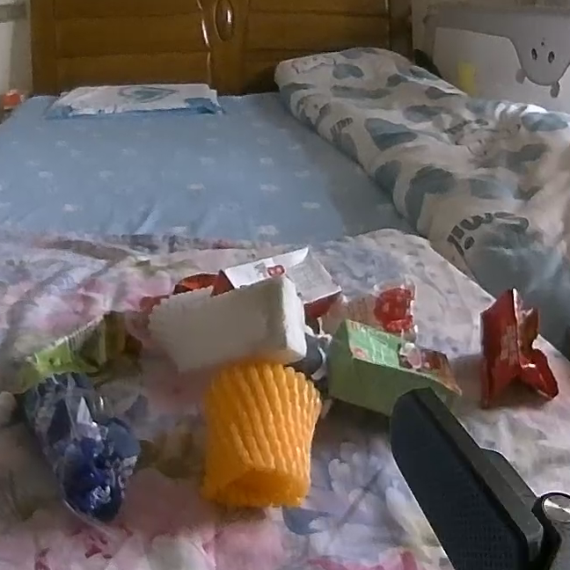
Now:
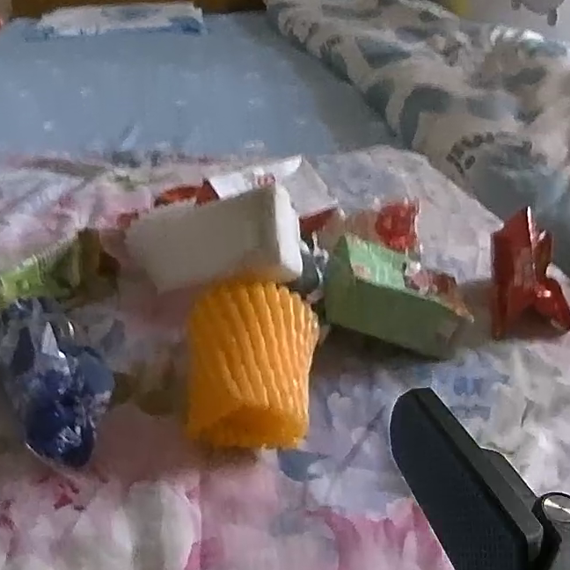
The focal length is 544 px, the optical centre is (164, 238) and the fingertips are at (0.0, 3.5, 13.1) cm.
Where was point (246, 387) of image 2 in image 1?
[255, 454]
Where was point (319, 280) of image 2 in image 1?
[322, 360]
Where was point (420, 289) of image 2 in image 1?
[413, 367]
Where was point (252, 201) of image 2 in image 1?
[261, 292]
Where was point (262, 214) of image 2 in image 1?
[271, 303]
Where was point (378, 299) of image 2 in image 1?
[375, 377]
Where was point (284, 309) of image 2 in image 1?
[290, 387]
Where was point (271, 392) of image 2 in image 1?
[277, 459]
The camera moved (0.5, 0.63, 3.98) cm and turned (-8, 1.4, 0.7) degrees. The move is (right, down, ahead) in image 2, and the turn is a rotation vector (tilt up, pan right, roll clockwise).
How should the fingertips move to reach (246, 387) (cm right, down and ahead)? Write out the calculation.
In image 1: (255, 454)
Lens distortion: too large to triangulate
Depth ~ 22.3 cm
Right of the camera ~ 3.5 cm
Down from the camera ~ 6.3 cm
From the fingertips = (right, down, depth) - fingertips = (3.5, 6.3, 22.3) - (0.0, 3.5, 13.1) = (3.5, 2.8, 9.2) cm
Would the fingertips close on that exact spot? no
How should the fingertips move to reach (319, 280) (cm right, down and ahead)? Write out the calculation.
In image 1: (322, 360)
Lens distortion: too large to triangulate
Depth ~ 28.4 cm
Right of the camera ~ 8.4 cm
Down from the camera ~ 2.2 cm
From the fingertips = (right, down, depth) - fingertips = (8.4, 2.2, 28.4) - (0.0, 3.5, 13.1) = (8.4, -1.3, 15.3) cm
Would the fingertips close on that exact spot? no
